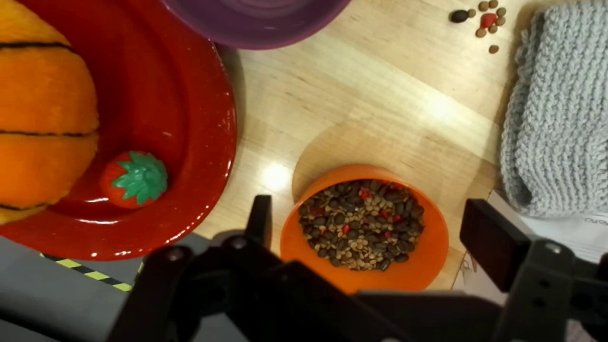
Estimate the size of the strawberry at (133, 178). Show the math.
Real size ~ 4.1 cm
Edges: (119, 155), (149, 204)
Apparent size = sqrt((149 - 119)**2 + (204 - 155)**2) = 57 px
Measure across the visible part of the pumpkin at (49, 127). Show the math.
Real size ~ 10.7 cm
Edges: (49, 24), (49, 204)
Apparent size = 204 - 24 = 180 px
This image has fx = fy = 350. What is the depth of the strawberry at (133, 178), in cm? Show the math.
Distance = focal length * real size / apparent size = 350 * 4.1 / 57 = 25.2 cm
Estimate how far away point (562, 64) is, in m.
0.219
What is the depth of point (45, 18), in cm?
23.4
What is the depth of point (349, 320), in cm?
7.4
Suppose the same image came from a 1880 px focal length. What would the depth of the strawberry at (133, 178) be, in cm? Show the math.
Distance = focal length * real size / apparent size = 1880 * 4.1 / 57 = 135.2 cm
